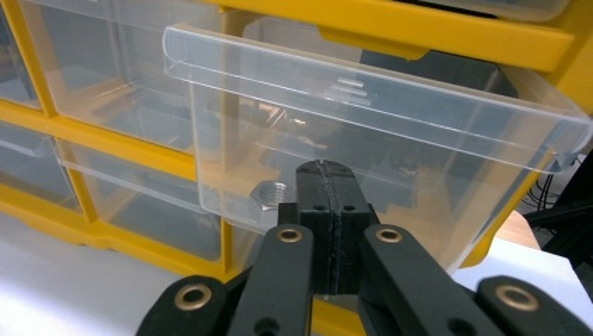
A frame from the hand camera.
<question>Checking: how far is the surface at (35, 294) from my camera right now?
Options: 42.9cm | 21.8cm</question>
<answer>21.8cm</answer>
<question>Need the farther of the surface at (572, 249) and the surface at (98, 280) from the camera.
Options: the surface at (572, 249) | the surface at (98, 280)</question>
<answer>the surface at (572, 249)</answer>
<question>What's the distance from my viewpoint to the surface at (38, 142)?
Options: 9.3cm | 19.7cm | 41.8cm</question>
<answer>19.7cm</answer>
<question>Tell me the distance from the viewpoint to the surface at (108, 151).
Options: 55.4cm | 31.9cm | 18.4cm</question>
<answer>18.4cm</answer>
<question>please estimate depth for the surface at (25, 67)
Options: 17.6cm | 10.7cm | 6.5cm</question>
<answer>17.6cm</answer>
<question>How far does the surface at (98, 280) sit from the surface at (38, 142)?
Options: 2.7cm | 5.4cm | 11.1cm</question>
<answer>11.1cm</answer>
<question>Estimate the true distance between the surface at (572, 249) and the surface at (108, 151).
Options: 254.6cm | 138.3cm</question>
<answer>138.3cm</answer>
